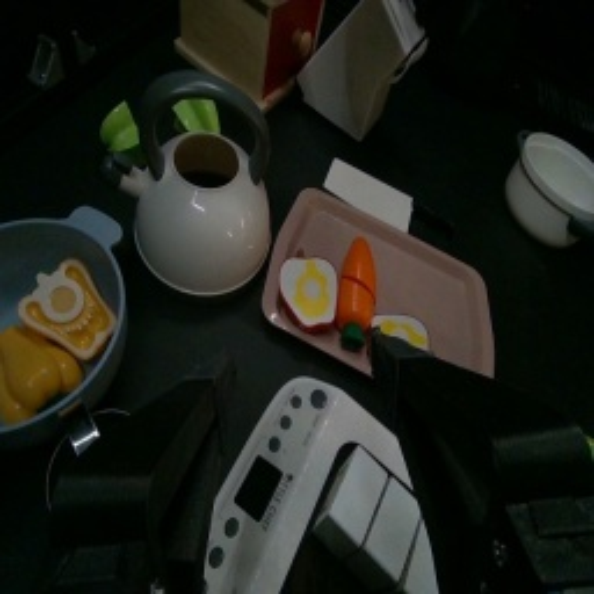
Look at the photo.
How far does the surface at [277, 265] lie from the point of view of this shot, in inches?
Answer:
13.1 inches
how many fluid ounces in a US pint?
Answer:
A US pint is 16 US fluid ounces.
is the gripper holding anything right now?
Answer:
It doesn't look like it; the black jaws are spread open.
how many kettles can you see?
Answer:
There is one kettle.
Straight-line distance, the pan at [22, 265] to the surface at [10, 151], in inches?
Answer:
5.9 inches
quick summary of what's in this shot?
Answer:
A dim view of toy kitchen items on a dark surface, including a pale kettle, a blue pan and a pink tray with play food, seen between two black gripper jaws.
